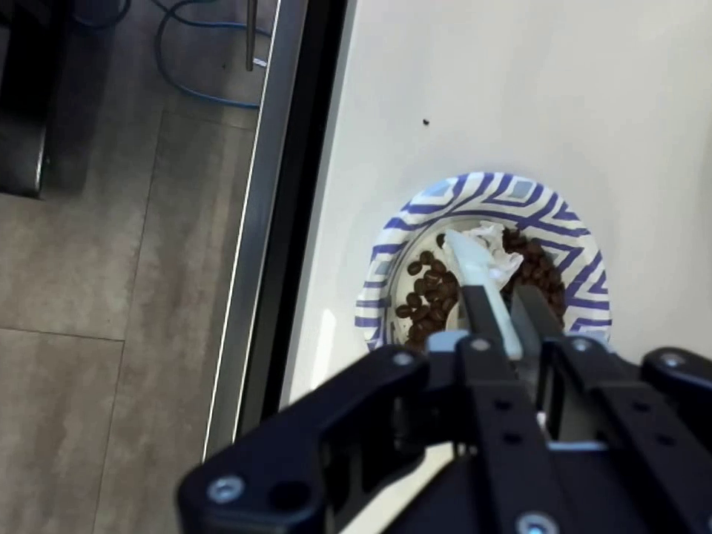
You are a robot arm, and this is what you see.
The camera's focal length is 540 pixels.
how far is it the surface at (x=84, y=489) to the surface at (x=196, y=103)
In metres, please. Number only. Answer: 0.824
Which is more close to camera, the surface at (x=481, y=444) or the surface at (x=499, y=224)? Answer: surface at (x=481, y=444)
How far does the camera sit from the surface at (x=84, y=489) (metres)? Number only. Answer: 1.149
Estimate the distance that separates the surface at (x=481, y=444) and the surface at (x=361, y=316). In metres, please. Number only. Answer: 0.198
